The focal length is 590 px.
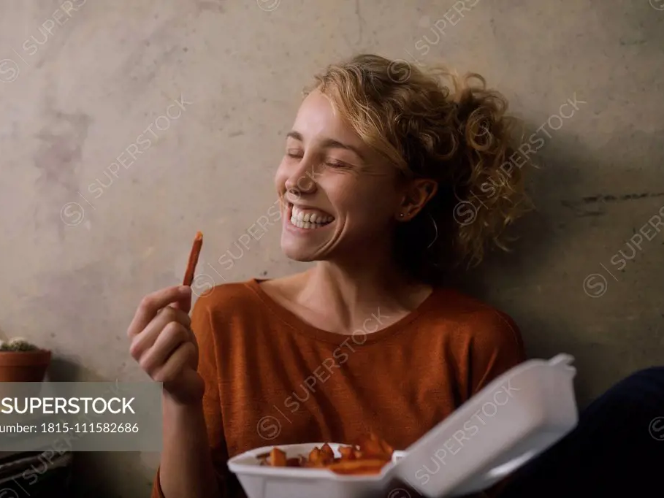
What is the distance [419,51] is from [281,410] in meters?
0.71

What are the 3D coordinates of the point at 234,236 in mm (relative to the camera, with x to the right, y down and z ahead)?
(-199, -26, 1202)

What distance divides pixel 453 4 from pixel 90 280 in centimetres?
93

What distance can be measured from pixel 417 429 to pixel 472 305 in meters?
0.24

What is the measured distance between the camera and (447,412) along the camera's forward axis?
37.1 inches

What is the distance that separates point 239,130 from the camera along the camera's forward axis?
1204 mm

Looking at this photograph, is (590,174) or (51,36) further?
(51,36)

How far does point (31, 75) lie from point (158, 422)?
81 cm

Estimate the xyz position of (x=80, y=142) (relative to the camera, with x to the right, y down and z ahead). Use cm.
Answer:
(-54, -23, 127)

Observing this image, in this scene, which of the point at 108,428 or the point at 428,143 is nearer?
the point at 428,143

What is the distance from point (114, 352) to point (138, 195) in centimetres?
33

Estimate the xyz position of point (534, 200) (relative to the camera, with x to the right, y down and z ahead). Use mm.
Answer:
(378, -91, 1109)

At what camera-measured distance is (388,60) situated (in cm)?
105

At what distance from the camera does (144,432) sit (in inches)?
47.2

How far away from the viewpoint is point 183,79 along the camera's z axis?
1229mm

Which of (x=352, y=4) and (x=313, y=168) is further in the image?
(x=352, y=4)

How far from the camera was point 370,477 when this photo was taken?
0.63 m

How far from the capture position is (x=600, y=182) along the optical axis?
1.09 metres

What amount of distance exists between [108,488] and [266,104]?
861 mm

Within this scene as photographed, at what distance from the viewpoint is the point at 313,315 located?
104cm

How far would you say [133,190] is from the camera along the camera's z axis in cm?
124
